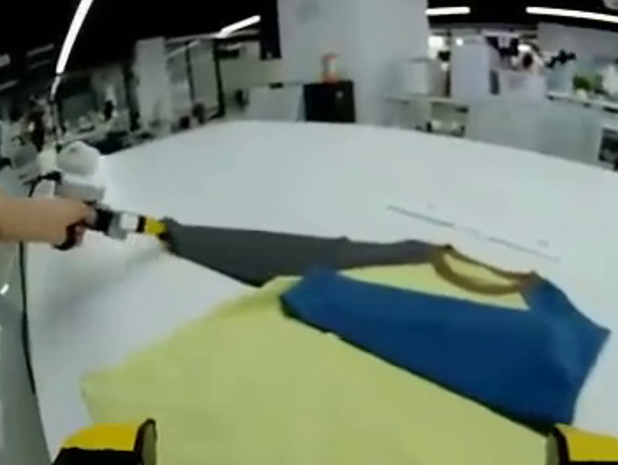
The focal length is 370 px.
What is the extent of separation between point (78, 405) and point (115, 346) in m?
0.09

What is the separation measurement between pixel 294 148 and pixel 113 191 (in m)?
0.55

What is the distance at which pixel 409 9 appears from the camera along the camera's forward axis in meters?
2.93

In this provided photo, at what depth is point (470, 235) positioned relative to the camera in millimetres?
491

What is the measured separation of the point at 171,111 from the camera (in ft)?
18.17

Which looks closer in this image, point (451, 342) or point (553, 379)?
point (553, 379)

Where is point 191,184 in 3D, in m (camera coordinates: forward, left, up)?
(0.880, 0.289, 0.120)

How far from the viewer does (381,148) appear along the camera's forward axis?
1017mm

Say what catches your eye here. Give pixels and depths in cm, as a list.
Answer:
- blue sleeve (437,340): 30.3 cm
- whole garment (340,464): 21.2 cm

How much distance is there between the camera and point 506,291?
356mm

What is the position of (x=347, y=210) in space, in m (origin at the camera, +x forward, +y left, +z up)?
(0.613, -0.064, 0.036)

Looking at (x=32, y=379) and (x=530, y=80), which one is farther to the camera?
(x=530, y=80)

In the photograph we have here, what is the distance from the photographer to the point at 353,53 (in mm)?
2766

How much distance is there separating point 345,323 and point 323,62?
2.96 meters

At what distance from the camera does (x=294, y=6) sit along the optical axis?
3.01m

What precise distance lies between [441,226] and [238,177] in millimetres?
528

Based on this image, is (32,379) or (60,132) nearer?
(32,379)

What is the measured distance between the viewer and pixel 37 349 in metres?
0.35
